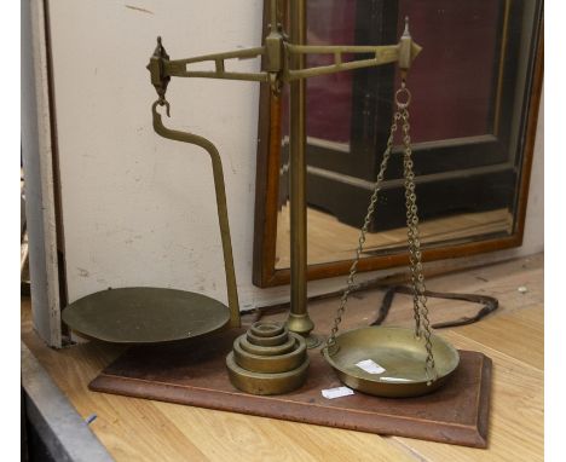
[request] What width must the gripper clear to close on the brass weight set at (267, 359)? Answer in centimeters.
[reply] 11
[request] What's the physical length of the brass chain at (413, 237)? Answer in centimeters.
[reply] 42
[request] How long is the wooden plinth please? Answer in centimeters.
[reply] 52
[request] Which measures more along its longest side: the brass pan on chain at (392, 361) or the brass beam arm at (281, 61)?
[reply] brass beam arm
